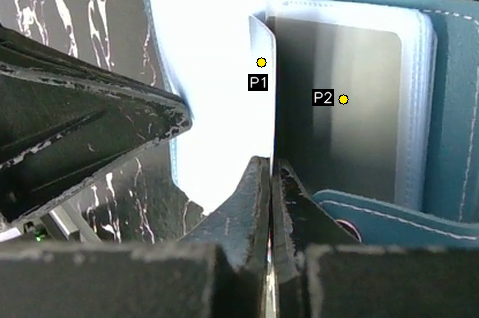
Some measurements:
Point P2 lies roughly four centimetres from the fingertips.
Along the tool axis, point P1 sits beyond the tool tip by three centimetres.
